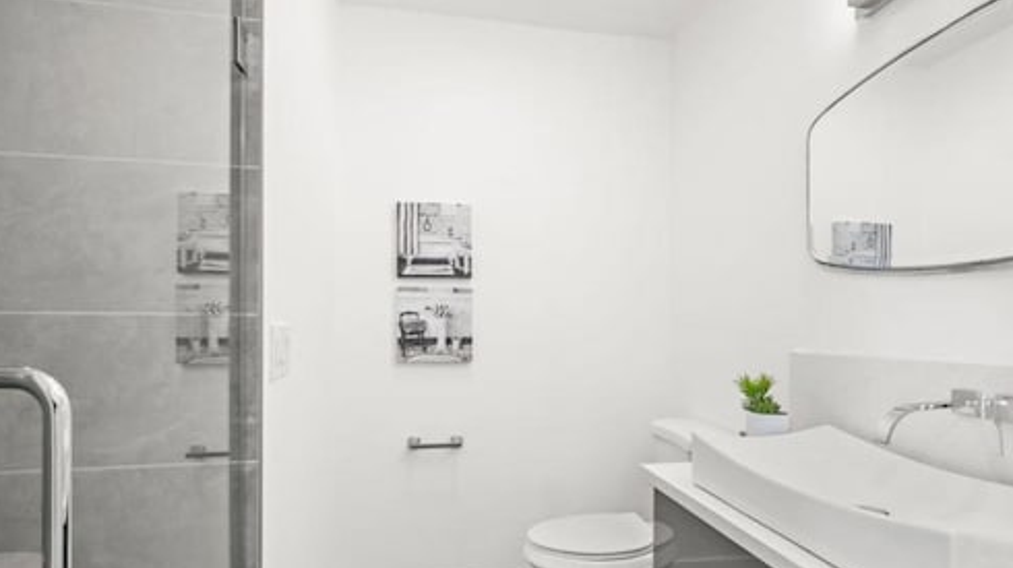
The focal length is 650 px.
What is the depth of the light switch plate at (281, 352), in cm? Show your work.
Edges: (280, 323), (278, 380)
Real size ≈ 13.1 cm
Size in the image = √((280 − 278)² + (380 − 323)²) = 57 px
Depth = focal length × real size ÷ size in the image = 650 × 13.1 ÷ 57 = 149.4 cm
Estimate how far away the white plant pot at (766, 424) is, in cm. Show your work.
Edges: (744, 423), (789, 424)
Real size ≈ 12.5 cm
Size in the image = √((789 − 744)² + (424 − 423)²) = 45 px
Depth = focal length × real size ÷ size in the image = 650 × 12.5 ÷ 45 = 180.6 cm
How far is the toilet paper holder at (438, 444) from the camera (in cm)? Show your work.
Edges: (406, 444), (463, 442)
Real size ≈ 22.7 cm
Size in the image = √((463 − 406)² + (444 − 442)²) = 57 px
Depth = focal length × real size ÷ size in the image = 650 × 22.7 ÷ 57 = 258.9 cm
